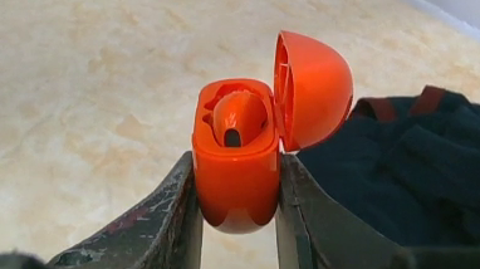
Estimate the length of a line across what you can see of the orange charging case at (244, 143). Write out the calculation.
Real size ≈ 4.8 cm
Endpoints: (200, 204), (319, 42)
Size in the image = √((319 - 200)² + (204 - 42)²) = 201 px
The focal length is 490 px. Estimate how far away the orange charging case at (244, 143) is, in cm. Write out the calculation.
Depth = focal length × real size / size in the image = 490 × 4.8 / 201 = 11.7 cm
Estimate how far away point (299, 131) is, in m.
0.106
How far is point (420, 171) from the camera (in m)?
0.349
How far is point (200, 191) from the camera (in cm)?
11.7
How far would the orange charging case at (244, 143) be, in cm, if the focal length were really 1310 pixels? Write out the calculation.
Depth = focal length × real size / size in the image = 1310 × 4.8 / 201 = 31.3 cm
